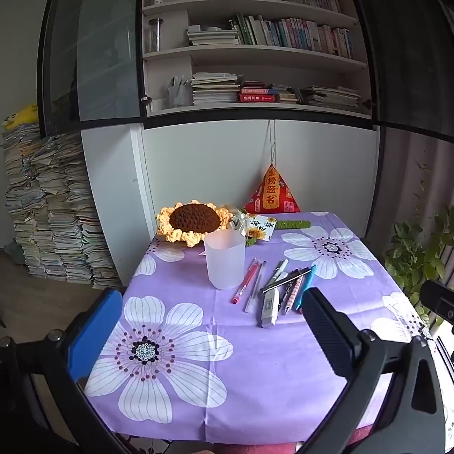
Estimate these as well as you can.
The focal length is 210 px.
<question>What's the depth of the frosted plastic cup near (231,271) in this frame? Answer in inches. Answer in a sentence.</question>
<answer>Relative to the camera, the frosted plastic cup near (231,271) sits at a depth of 15 in.</answer>
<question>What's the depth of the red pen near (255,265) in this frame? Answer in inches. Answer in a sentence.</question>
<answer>Relative to the camera, the red pen near (255,265) sits at a depth of 18 in.</answer>
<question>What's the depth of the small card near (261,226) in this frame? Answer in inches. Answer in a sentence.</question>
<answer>Relative to the camera, the small card near (261,226) sits at a depth of 22 in.</answer>
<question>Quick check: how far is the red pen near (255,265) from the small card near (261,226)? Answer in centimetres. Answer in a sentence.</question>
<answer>A string stretched from the red pen near (255,265) to the small card near (261,226) would measure 14 cm.</answer>
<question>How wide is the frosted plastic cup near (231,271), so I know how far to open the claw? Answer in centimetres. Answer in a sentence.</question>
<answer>To fit around the frosted plastic cup near (231,271), the fingers should spread 7 cm.</answer>
